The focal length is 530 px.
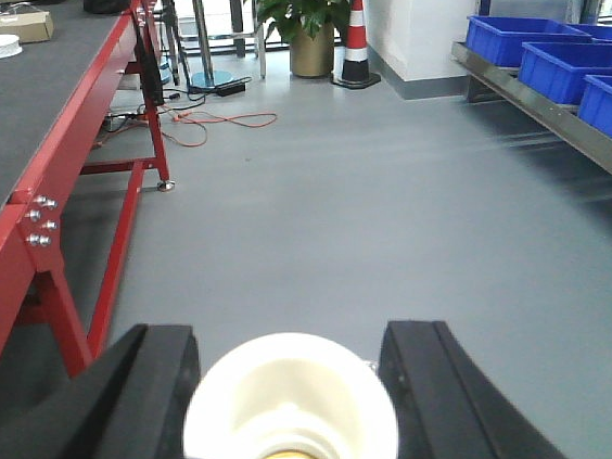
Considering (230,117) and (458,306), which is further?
(230,117)

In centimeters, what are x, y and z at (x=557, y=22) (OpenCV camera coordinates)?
(122.5, -101.6, 267.0)

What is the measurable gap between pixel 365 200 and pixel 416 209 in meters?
0.21

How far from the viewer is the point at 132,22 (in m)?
1.82

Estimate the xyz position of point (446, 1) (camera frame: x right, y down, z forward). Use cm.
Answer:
(71.1, -115.6, 272.6)

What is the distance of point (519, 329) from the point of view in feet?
5.36

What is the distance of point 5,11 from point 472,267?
182.9 centimetres

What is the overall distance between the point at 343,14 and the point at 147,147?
1.36 m

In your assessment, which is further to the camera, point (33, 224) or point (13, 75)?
point (13, 75)

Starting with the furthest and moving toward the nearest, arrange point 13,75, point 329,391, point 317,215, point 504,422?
point 317,215, point 13,75, point 329,391, point 504,422

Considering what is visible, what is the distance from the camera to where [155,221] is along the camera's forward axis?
210.4cm

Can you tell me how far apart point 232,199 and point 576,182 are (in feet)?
4.65

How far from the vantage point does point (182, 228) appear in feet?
6.77

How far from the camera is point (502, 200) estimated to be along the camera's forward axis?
2.18 meters

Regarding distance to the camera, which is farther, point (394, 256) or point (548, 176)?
point (548, 176)

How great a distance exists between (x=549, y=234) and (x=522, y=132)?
32.69 inches

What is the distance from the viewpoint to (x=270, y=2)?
9.742 ft

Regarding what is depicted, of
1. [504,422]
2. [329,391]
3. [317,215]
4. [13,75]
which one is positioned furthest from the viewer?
[317,215]

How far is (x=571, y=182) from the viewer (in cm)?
227.7

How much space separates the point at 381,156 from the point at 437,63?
0.78 meters

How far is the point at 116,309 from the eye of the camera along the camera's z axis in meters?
1.71

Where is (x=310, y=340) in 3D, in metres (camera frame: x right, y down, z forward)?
(0.001, 0.028, 0.137)

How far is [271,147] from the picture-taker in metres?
2.59
